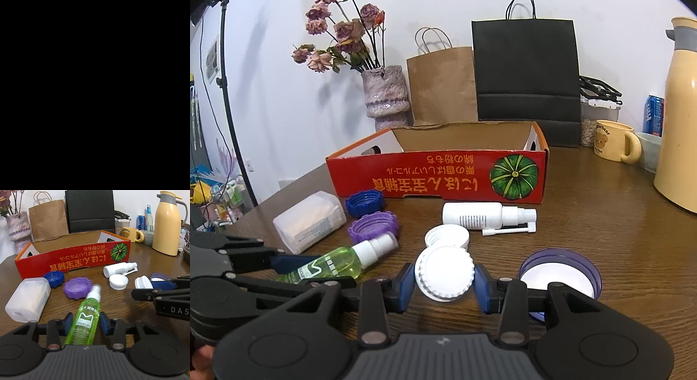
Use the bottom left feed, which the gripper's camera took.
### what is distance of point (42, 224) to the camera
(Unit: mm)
495

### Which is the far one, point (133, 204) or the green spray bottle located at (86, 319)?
point (133, 204)

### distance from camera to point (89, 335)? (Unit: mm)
113

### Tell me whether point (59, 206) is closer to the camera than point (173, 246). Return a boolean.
false

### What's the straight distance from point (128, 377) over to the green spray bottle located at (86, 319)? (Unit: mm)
94

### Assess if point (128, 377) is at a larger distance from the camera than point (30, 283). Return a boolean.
false

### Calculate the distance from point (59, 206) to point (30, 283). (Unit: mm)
517

